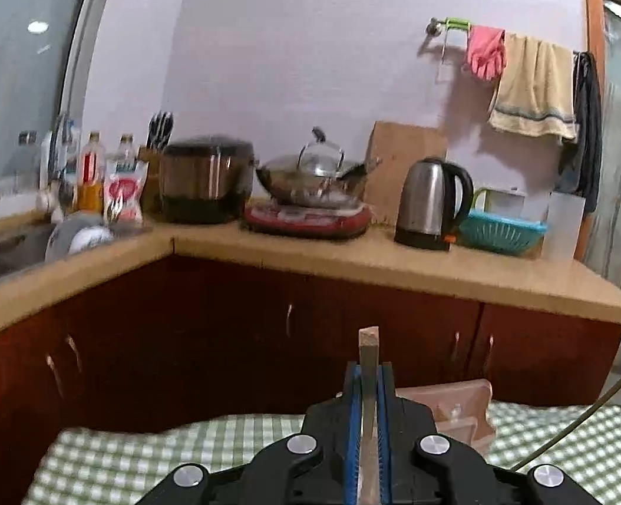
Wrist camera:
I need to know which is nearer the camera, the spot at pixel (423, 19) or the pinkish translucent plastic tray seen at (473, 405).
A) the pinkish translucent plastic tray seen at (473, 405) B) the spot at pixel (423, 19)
A

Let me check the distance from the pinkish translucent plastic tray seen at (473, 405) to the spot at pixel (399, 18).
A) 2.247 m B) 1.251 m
B

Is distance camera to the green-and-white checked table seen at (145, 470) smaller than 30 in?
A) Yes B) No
A

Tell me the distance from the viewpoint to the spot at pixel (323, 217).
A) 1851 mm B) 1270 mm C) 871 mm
C

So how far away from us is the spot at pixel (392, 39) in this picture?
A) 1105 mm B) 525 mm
A

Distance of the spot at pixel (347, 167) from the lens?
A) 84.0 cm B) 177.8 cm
A

